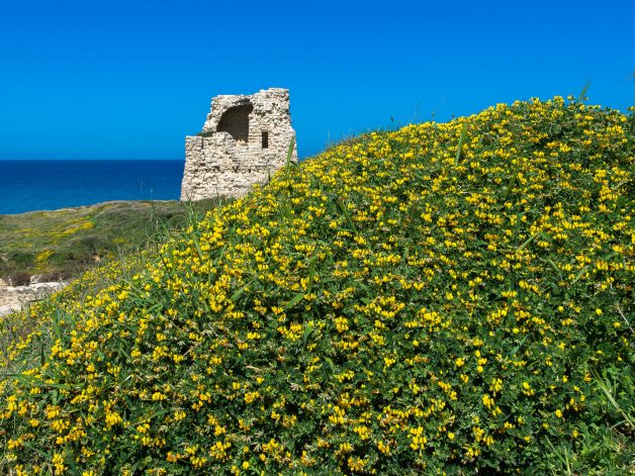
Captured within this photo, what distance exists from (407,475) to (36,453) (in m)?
3.81

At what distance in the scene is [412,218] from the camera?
6.81 m

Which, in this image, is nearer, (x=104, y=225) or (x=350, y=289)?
(x=350, y=289)

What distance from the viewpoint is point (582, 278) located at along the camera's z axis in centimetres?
597

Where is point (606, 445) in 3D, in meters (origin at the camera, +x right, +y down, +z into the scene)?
(2.78, 2.00, 4.87)

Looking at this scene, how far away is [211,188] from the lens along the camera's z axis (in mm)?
25280

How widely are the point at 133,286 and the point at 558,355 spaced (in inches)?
197

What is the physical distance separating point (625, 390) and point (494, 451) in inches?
64.1

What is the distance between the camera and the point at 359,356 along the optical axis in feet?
17.6

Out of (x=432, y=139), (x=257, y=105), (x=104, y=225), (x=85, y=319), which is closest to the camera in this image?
(x=85, y=319)

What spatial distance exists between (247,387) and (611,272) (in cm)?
447

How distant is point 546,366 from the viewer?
5272 mm

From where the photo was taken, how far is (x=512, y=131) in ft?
27.8

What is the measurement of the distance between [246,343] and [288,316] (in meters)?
0.63

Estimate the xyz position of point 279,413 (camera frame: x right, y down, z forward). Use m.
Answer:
(-0.39, 1.79, 5.06)

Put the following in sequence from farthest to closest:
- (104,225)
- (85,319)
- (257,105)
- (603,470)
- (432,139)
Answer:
(257,105)
(104,225)
(432,139)
(85,319)
(603,470)

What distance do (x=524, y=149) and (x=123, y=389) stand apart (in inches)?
266

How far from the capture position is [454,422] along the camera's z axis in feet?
16.6

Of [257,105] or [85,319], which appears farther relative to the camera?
[257,105]

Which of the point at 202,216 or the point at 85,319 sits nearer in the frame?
the point at 85,319

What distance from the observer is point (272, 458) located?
4952 millimetres

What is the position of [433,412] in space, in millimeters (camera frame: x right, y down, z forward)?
(1172, 1774, 5081)

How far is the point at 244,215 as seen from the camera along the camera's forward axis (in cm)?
710
